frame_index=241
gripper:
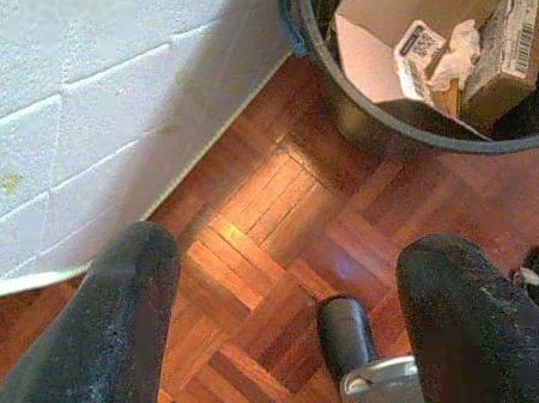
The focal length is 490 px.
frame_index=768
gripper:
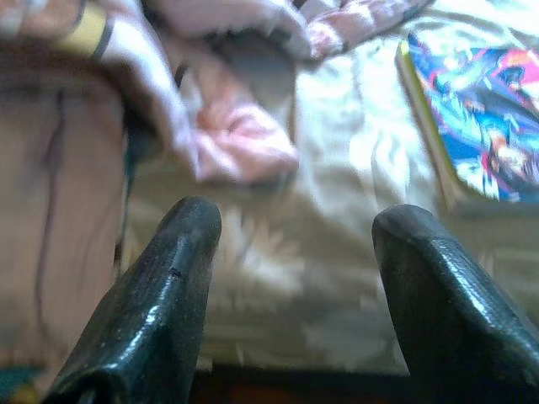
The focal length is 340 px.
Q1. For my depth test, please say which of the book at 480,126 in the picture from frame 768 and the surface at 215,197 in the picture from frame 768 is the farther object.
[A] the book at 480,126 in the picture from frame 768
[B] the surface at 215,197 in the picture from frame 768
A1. [A]

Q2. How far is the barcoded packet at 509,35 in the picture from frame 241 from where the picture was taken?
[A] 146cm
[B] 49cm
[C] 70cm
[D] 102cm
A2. [B]

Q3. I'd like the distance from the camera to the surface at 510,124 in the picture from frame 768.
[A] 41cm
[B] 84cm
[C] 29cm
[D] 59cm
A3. [C]

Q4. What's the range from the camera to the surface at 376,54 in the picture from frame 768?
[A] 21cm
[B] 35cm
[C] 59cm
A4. [B]

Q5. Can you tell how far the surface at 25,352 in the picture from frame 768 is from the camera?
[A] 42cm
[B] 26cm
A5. [B]

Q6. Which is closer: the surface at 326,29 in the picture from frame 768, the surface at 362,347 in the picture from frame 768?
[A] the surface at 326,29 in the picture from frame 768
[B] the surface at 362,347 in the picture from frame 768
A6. [B]

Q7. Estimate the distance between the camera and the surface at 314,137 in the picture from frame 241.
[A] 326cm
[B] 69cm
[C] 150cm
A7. [B]

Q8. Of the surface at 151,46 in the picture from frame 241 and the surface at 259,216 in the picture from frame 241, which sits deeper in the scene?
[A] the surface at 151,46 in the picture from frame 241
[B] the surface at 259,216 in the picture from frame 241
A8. [B]

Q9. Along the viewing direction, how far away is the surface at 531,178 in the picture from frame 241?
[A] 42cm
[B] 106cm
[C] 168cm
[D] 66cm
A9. [D]

